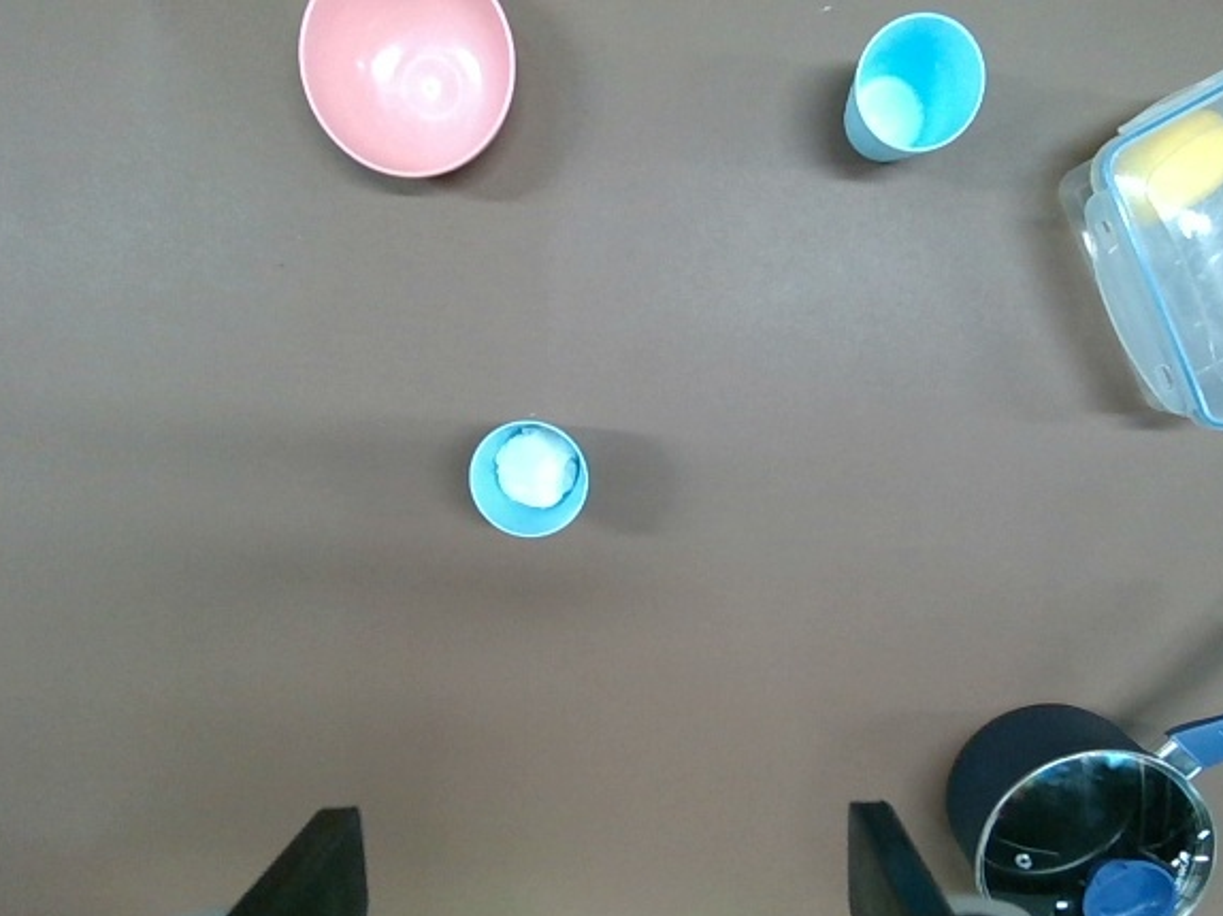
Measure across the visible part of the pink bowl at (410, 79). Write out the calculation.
Actual size ~ 12.9 cm
Edges: (305, 88), (512, 88)
Size in the image = 512 - 305 = 207 px
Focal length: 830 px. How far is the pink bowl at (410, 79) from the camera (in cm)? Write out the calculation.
Depth = focal length * actual size / size in the image = 830 * 12.9 / 207 = 51.7 cm
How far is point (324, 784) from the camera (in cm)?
67.2
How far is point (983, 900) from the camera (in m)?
0.60
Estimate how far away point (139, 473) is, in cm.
61.6
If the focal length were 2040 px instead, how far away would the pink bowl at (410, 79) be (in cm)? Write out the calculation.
Depth = focal length * actual size / size in the image = 2040 * 12.9 / 207 = 127.1 cm
